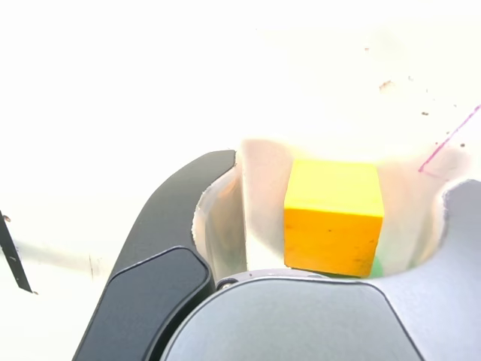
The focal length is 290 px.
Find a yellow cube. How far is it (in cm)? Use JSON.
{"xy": [332, 214], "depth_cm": 12.3}
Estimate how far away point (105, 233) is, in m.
0.245
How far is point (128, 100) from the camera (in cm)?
16.5
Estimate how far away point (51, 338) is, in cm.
43.8
